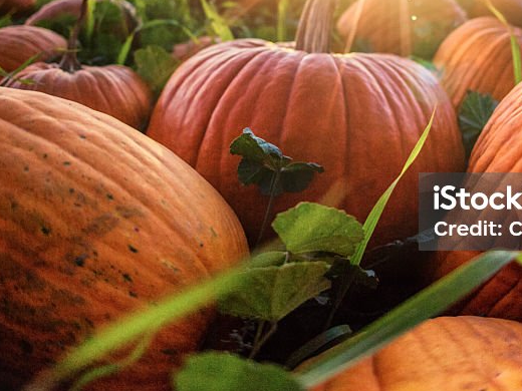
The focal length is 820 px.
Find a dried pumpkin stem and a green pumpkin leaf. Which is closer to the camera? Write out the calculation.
Dried pumpkin stem: at (316, 20), depth ≈ 123.4 cm
Green pumpkin leaf: at (275, 291), depth ≈ 67.0 cm
Compare the depths: 67.0 < 123.4
Closer to the camera: green pumpkin leaf
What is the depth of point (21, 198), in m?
0.719
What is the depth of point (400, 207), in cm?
103.6
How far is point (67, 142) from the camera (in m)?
0.780
